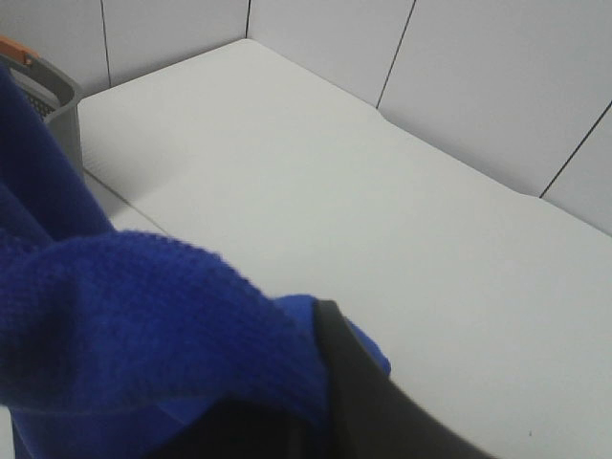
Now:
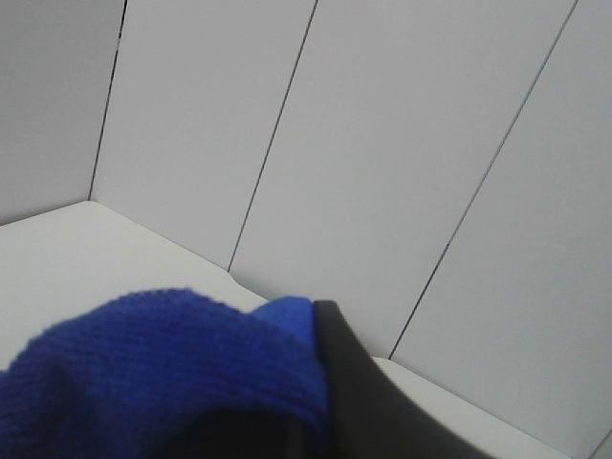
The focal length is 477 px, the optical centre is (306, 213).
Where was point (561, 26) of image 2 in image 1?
out of view
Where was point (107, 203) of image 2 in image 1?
[262, 40]
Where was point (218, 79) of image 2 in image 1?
out of view
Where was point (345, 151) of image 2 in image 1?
out of view
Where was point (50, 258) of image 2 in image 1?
[219, 92]
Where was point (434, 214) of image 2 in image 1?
out of view
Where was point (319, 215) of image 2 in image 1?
[479, 45]
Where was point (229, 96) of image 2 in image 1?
out of view
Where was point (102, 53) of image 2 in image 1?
out of view
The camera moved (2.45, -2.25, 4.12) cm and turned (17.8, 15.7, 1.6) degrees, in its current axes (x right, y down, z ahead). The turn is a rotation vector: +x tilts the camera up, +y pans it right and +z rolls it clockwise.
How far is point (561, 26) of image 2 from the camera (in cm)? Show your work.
Match in image 1: out of view, so can't triangulate
Depth: about 67.0 cm
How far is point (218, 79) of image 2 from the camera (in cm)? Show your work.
Match in image 1: out of view, so can't triangulate
Depth: about 88.4 cm
